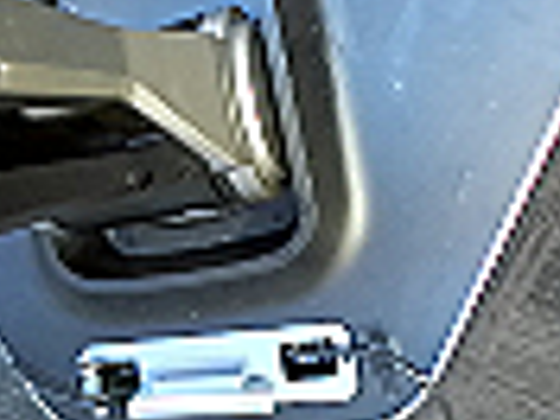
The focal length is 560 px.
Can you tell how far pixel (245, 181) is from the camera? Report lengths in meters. Roughly 0.351 m.
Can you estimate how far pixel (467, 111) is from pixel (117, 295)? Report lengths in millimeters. Roughly 294 mm.
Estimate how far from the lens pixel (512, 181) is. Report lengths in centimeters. Roughly 37.5 cm.
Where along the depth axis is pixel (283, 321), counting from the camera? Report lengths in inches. Roughly 16.3 in.
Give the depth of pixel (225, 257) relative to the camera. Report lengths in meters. Roughly 0.414 m.
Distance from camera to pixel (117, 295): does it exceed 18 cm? Yes.
